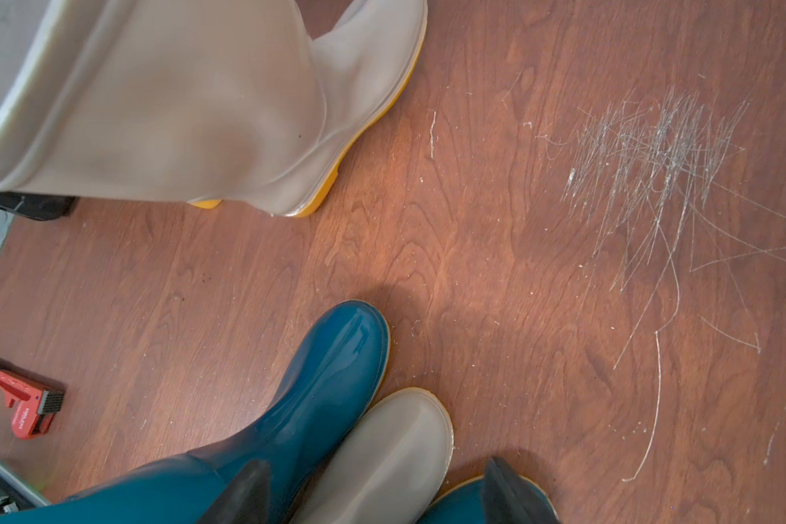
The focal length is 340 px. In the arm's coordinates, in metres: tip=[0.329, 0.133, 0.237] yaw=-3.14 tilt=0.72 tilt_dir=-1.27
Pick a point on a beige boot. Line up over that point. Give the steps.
Beige boot: pixel (132, 97)
Going straight down, the gripper lands at: (437, 405)
Offset right in the image ≈ -0.110 m
Offset up in the image ≈ 0.135 m
Image right, in the arm's axes = (cos(yaw), sin(yaw)) = (cos(-3.14), sin(-3.14)) = (-1.000, -0.002)
Image up, in the arm's axes = (-sin(yaw), cos(yaw)) = (0.002, -1.000)
Move = offset right × image right + offset up × image up = -0.110 × (-1.000, -0.002) + 0.135 × (0.002, -1.000) = (0.110, -0.135) m
Goal = tip + move = (0.329, 0.133) + (0.110, -0.135) = (0.439, -0.002) m
Distance to move = √(0.110² + (-0.135)²) = 0.174 m
Lined up before moving (within 0.02 m)? 0.174 ≥ 0.02, so no
